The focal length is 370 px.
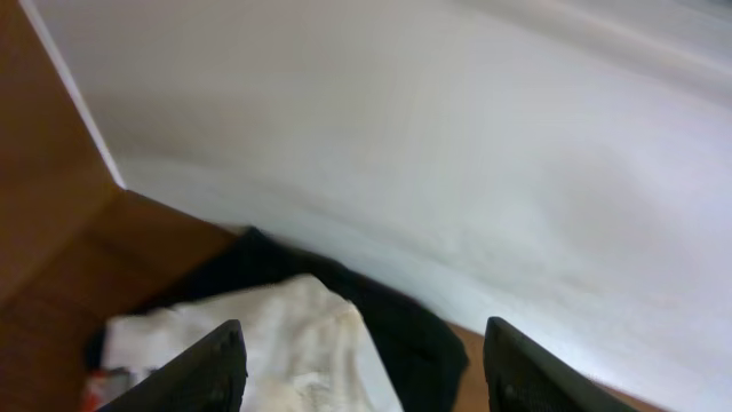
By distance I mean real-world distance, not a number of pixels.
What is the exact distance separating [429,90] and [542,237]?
0.17 m

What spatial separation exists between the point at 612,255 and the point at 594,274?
0.03 meters

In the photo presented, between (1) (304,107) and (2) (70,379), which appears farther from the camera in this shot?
(2) (70,379)

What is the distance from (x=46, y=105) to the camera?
1.168 feet

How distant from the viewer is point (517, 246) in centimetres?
34.3

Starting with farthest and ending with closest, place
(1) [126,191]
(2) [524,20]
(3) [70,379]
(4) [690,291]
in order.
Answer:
1. (1) [126,191]
2. (3) [70,379]
3. (4) [690,291]
4. (2) [524,20]

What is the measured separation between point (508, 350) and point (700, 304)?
36.4 cm

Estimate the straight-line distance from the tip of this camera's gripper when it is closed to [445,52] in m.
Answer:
0.20

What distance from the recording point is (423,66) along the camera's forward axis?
0.25m

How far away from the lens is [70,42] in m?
0.33

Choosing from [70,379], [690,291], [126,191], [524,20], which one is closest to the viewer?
[524,20]

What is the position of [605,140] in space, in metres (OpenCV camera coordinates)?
(0.159, -0.044, 0.246)

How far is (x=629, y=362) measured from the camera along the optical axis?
1.393 ft

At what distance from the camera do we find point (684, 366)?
1.303 ft

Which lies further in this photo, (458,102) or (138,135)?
(138,135)

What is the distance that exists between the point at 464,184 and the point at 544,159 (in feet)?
0.21

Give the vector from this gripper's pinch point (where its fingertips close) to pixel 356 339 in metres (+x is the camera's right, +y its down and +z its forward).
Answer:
(-0.009, 0.080, 0.225)

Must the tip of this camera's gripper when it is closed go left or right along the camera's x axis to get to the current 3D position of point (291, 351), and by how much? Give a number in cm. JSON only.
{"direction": "left", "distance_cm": 6.1}

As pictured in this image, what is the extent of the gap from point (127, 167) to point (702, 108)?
54.5 centimetres

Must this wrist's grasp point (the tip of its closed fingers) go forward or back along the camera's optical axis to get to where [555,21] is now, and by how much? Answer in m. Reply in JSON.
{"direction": "forward", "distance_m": 0.112}

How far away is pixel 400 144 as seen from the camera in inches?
11.86

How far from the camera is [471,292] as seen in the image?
41.8cm

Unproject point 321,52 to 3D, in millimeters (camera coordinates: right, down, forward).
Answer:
(-33, -110, 265)

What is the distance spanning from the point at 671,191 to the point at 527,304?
19.2 cm

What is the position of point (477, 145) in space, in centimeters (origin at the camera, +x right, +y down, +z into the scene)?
(8.3, -4.6, 28.0)

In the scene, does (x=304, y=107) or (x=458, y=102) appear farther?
(x=304, y=107)

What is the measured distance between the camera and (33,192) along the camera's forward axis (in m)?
0.38
